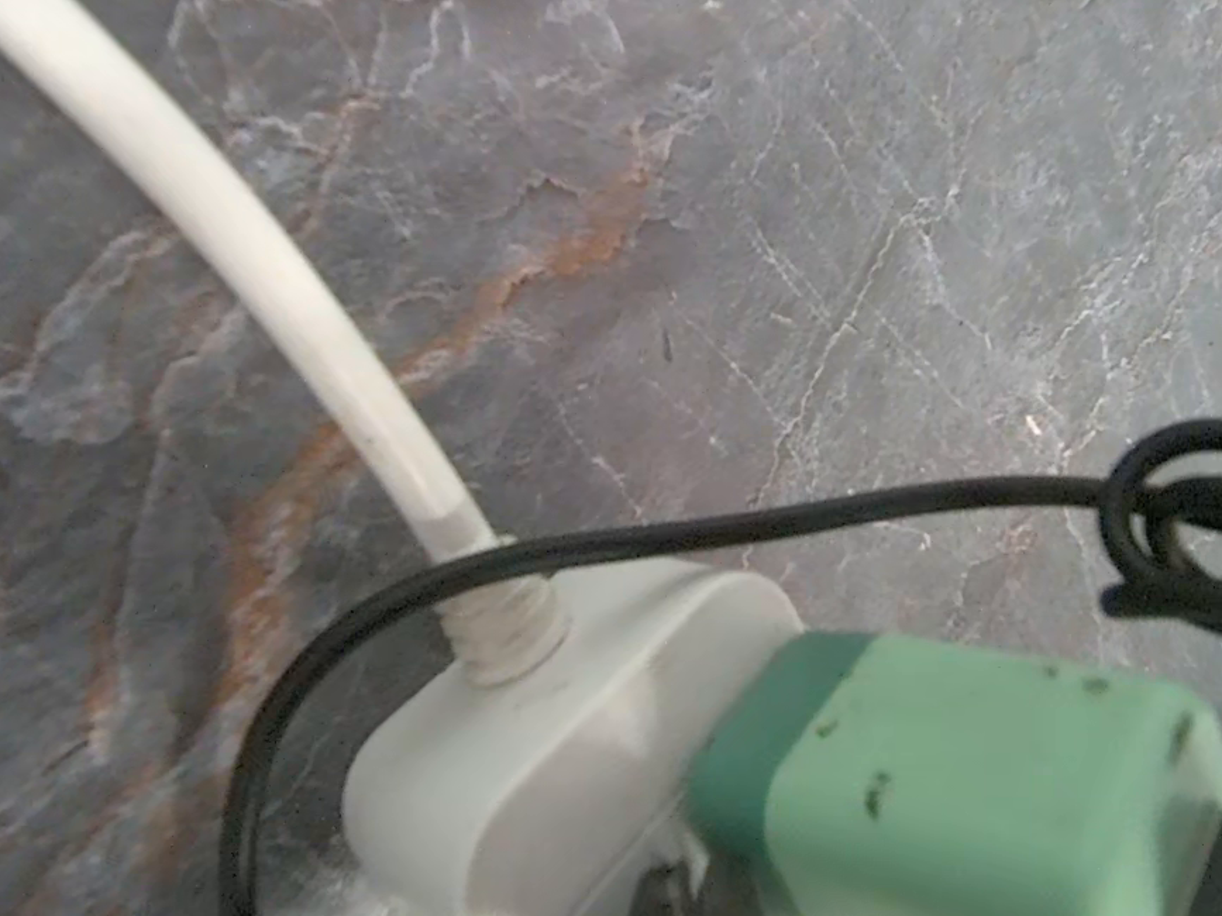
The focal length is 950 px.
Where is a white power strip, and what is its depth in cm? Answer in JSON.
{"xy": [516, 787], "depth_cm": 8.8}
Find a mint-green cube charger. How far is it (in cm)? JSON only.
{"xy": [967, 803], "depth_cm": 7.4}
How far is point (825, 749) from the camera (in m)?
0.086
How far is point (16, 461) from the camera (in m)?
0.091
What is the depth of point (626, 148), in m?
0.136
